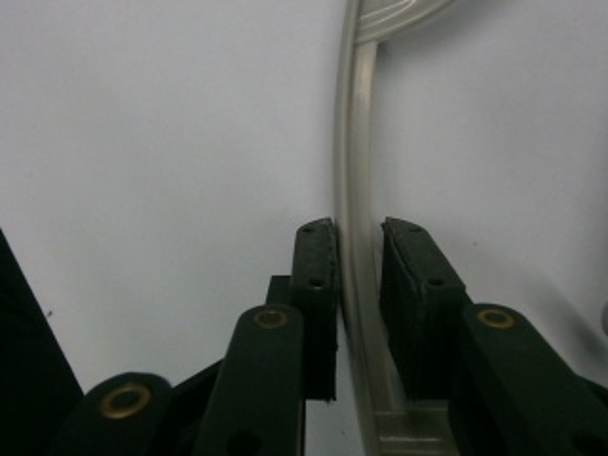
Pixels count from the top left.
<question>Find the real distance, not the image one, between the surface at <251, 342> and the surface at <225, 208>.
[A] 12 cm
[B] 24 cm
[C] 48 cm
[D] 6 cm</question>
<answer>D</answer>
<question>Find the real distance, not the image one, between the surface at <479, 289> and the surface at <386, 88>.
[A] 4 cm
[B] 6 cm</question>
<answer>B</answer>
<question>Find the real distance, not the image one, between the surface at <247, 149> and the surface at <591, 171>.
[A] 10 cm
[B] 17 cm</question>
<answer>A</answer>
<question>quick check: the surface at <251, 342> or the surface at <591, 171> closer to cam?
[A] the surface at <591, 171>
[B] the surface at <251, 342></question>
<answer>B</answer>
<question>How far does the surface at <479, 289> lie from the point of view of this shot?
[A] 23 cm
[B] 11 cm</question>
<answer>B</answer>
